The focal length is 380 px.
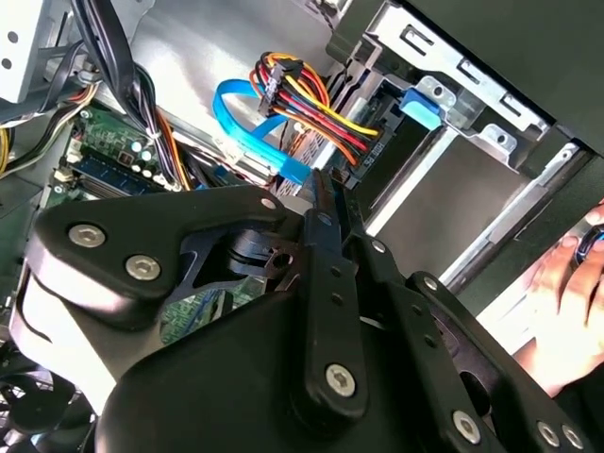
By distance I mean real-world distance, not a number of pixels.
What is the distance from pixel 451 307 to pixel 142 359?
0.09 m

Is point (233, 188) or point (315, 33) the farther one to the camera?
point (315, 33)

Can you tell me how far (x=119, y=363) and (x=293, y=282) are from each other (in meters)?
0.05

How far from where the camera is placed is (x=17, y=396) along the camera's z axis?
0.30 m

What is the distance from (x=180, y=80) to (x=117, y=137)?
2.63 inches

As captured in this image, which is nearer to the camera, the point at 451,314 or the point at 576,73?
the point at 451,314

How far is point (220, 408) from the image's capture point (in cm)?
6.0

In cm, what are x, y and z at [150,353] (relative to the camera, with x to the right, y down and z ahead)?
(-2.8, 2.4, 6.9)

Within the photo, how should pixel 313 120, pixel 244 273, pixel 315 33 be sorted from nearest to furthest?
1. pixel 244 273
2. pixel 313 120
3. pixel 315 33

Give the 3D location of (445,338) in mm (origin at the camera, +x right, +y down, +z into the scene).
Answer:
(42, 33, 107)

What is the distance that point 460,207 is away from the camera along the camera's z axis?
0.732 feet

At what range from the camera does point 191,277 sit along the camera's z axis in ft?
0.34

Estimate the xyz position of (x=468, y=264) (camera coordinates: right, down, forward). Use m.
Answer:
(0.078, 0.019, 0.174)

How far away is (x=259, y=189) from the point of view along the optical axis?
0.406 ft

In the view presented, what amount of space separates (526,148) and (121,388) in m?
0.16

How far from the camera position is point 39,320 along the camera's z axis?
7.5cm

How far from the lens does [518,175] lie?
0.18m

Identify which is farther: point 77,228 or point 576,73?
point 576,73

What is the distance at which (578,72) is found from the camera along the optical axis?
13.0cm

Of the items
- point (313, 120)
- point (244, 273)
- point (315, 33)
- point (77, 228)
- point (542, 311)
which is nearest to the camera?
point (77, 228)

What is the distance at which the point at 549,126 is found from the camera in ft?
0.47

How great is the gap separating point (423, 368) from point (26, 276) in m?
0.08

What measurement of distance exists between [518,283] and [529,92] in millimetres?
322
